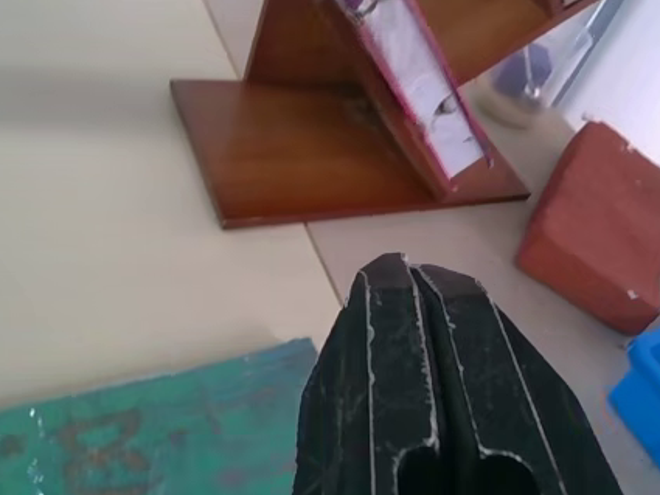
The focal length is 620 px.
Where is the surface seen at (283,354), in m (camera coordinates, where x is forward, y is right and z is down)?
(0.344, -0.025, 0.059)

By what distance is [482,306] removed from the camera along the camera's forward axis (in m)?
0.08

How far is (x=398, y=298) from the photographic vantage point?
0.08m

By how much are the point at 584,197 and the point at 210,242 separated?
12.90 inches

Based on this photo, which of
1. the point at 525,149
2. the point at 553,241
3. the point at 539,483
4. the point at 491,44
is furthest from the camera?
the point at 525,149

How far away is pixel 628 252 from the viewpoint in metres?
0.50

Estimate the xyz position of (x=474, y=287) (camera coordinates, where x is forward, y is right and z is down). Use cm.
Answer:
(8.0, 1.9, 0.5)

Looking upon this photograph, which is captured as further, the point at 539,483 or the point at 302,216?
the point at 302,216

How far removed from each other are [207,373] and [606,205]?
38.6 cm

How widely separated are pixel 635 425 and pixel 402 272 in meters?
0.40

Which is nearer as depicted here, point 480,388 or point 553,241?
point 480,388

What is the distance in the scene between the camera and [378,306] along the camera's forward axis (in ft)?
0.24

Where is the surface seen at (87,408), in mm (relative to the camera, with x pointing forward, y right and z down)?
(294, -112, 74)

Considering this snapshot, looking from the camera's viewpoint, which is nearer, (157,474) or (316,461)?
(316,461)

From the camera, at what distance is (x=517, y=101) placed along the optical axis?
0.67 m

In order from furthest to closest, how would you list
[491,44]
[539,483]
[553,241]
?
[553,241] > [491,44] > [539,483]

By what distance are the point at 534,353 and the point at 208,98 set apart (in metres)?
0.45

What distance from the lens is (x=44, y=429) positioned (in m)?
0.28

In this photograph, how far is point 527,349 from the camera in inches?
2.78

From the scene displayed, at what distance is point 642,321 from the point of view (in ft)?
1.55

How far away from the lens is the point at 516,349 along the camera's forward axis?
2.77 inches
